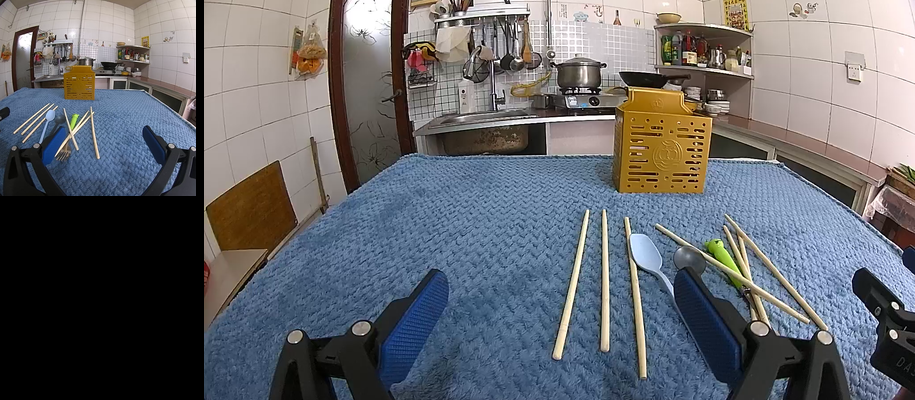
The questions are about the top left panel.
the light blue spoon at [47, 122] depth (centimetres)	25.5
viewer distance to the blue blanket at [125, 120] (centimetres)	29.0
the dark grey spoon at [59, 120] depth estimate (centimetres)	26.3
the wok at [110, 64] vs the green-handled fork at [73, 122] farther	wok
the yellow slotted utensil holder at [79, 86] depth (centimetres)	43.3
